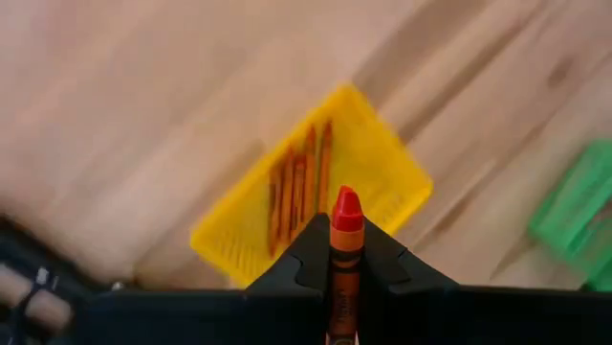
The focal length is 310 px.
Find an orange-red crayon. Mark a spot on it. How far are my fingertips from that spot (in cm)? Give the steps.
Where the fingertips would meet: pixel (336, 229), depth ≈ 11.0 cm
Orange-red crayon: pixel (288, 169), depth ≈ 26.6 cm
Ahead = object depth − fingertip depth = 26.6 − 11.0 = 15.6 cm
Right of the fingertips ≈ -2.7 cm
Down from the fingertips ≈ -2.4 cm
Total distance = √(ahead² + right² + down²) = √(15.6² + (-2.7)² + (-2.4)²) = 16.0 cm
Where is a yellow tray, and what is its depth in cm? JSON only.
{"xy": [373, 166], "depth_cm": 28.3}
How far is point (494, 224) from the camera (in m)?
0.339
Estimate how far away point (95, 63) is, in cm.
22.1
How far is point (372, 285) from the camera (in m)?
0.066
